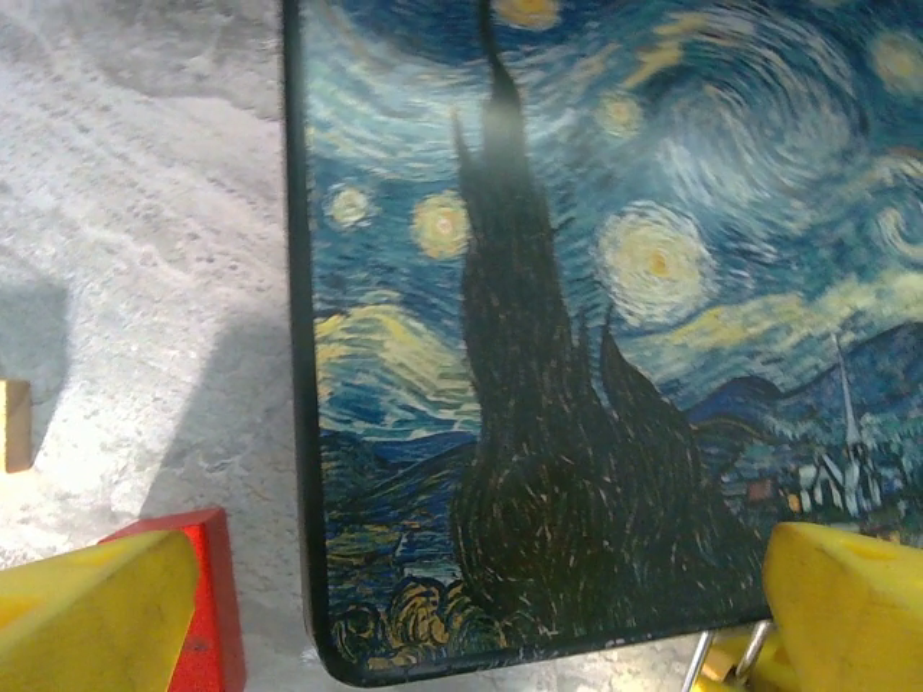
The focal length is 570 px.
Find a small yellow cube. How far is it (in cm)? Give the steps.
Location: (12, 424)
Edges: (17, 379), (17, 472)
Span in pixels = 472 - 379 = 93 px
Actual span ≈ 2.9 cm
Distance from the camera = focal length · actual span / span in pixels = 570 · 2.9 / 93 = 17.8 cm
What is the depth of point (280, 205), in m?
0.21
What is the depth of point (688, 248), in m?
0.14
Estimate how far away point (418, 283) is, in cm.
12.8
